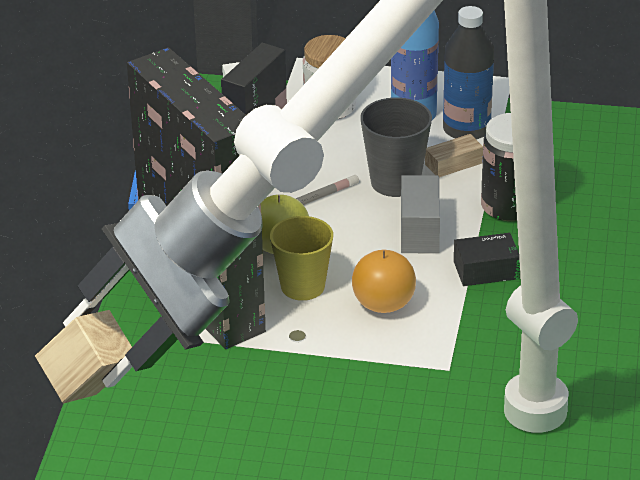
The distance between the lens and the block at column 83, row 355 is 6.2ft.
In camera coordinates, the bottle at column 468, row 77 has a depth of 8.8ft.
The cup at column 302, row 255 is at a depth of 8.0ft.
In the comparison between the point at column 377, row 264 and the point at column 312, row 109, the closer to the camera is the point at column 312, row 109.
